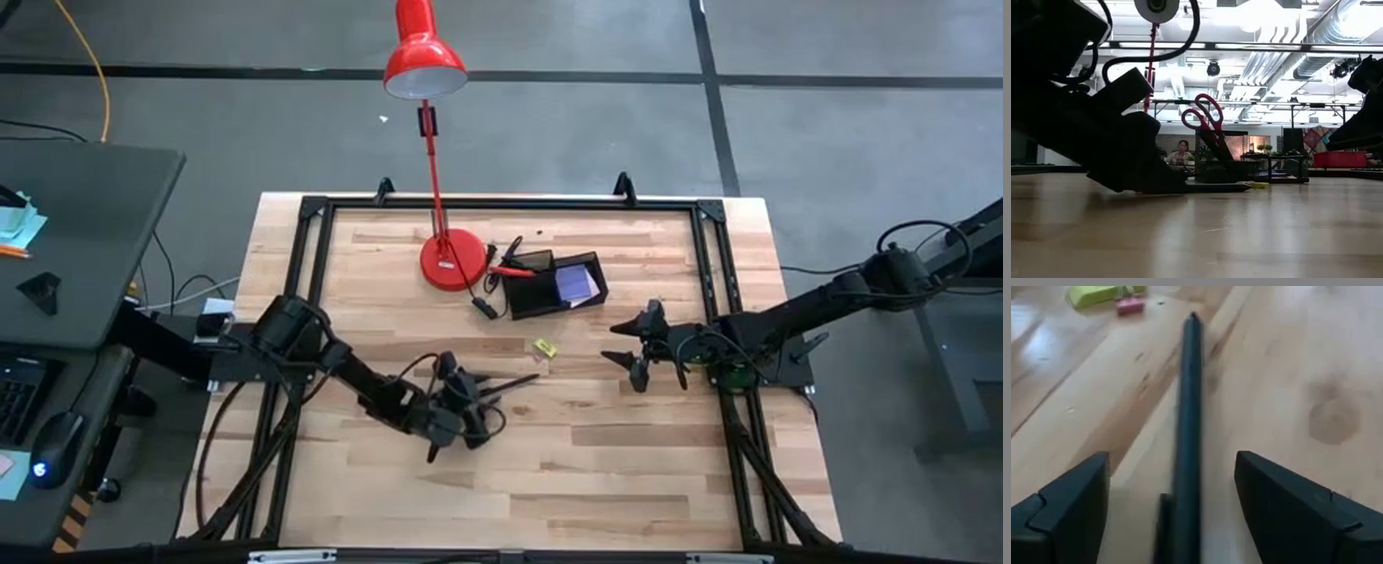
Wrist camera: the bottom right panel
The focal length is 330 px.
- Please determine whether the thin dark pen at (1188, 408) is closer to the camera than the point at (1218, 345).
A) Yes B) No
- A) Yes
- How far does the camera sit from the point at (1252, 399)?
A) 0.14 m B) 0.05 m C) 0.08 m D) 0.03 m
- A) 0.14 m
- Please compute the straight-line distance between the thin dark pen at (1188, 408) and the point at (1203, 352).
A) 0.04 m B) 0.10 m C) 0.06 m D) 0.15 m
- A) 0.04 m
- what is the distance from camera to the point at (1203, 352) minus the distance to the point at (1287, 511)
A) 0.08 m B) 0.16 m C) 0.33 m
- A) 0.08 m
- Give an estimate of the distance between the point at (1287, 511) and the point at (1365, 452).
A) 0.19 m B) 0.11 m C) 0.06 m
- C) 0.06 m
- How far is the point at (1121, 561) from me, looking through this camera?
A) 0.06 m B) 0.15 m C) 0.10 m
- C) 0.10 m
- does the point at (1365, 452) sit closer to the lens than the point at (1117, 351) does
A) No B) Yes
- B) Yes
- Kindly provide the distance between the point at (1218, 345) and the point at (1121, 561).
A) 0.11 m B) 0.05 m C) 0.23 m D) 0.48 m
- A) 0.11 m
